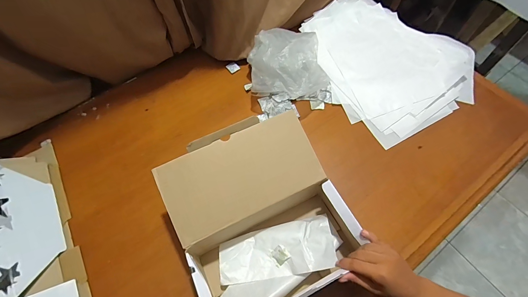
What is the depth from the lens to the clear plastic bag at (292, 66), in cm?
66.6
